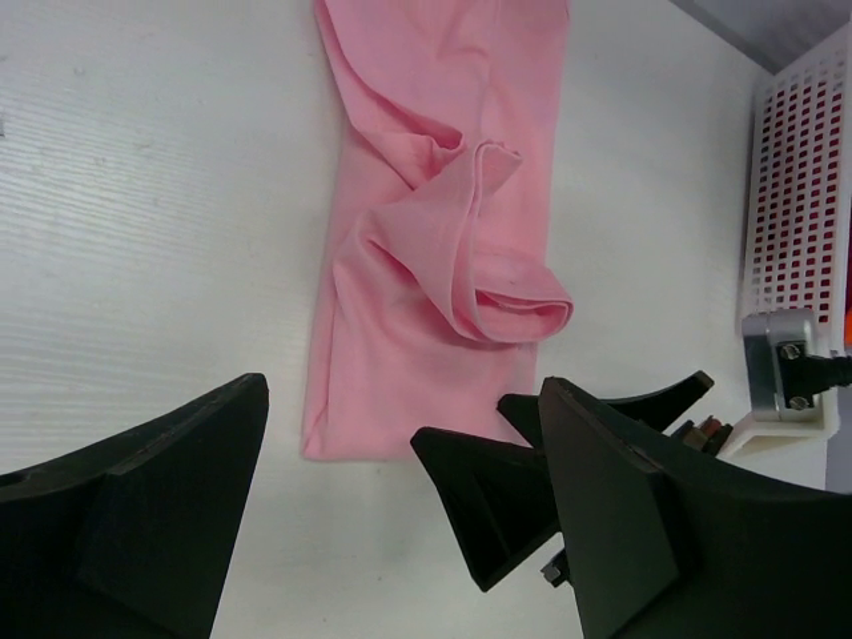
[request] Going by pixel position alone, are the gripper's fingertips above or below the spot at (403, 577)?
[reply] above
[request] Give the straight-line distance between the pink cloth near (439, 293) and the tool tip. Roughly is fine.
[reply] about 131 mm
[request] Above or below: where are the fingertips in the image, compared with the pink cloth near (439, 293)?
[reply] below
